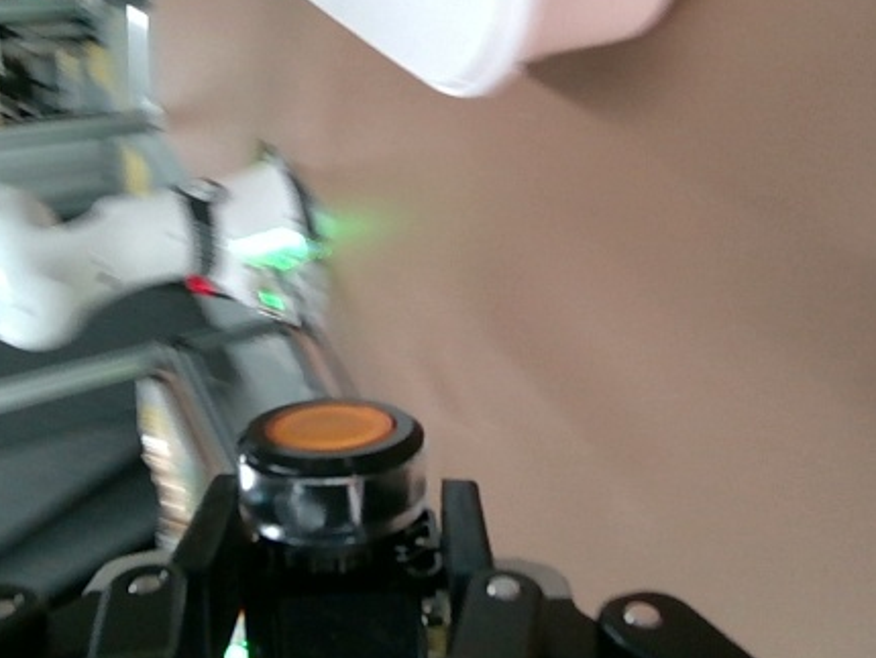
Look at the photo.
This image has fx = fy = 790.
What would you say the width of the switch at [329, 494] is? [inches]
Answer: 1.3
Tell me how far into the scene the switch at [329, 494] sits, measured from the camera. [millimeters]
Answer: 128
